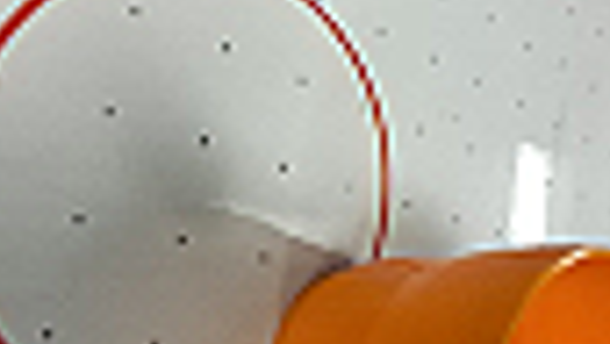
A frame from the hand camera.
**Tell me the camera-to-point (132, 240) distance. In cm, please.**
From the viewpoint of this photo, point (132, 240) is 15.8 centimetres away.

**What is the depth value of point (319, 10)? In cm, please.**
The distance between the lens and point (319, 10) is 19.0 centimetres.

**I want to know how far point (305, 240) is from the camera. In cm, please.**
From where the picture was taken, point (305, 240) is about 18.7 centimetres away.

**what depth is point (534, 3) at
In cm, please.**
The distance between the lens and point (534, 3) is 25.4 centimetres.

